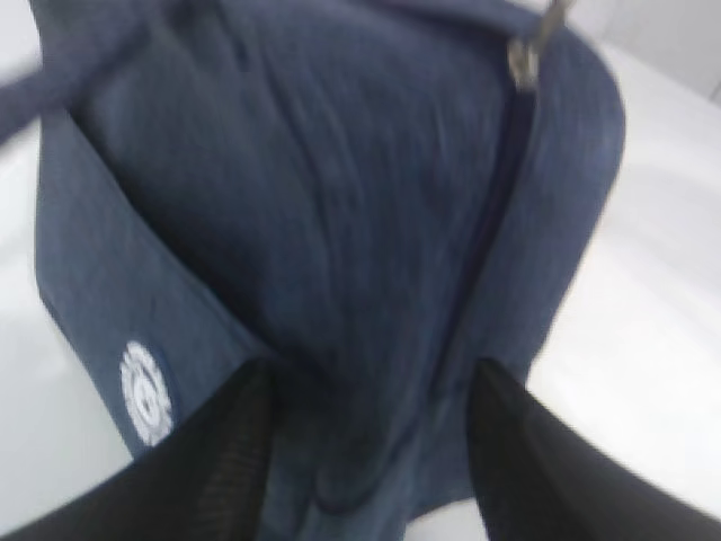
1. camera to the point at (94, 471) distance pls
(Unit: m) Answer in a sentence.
The point at (94, 471) appears at a camera distance of 0.210m.
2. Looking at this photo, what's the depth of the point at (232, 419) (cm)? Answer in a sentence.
From where the picture was taken, the point at (232, 419) is about 9.1cm away.
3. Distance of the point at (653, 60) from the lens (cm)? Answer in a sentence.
The distance between the lens and the point at (653, 60) is 60.1cm.
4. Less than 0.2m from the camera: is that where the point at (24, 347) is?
no
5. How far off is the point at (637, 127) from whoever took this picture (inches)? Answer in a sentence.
The z-distance from the camera to the point at (637, 127) is 19.2in.
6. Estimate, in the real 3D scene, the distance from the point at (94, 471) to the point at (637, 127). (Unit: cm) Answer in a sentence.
As the crow flies, the point at (94, 471) to the point at (637, 127) is 48.0cm.
